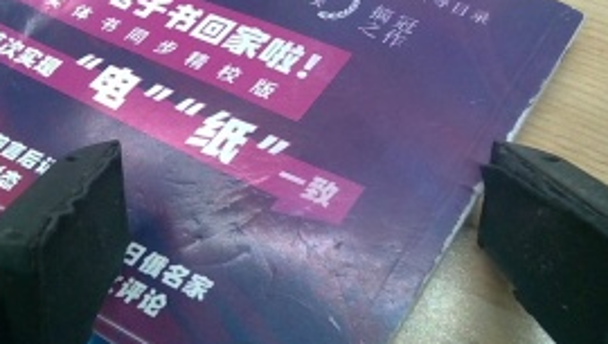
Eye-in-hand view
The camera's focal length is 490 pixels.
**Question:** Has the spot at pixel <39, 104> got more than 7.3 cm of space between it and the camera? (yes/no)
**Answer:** Yes.

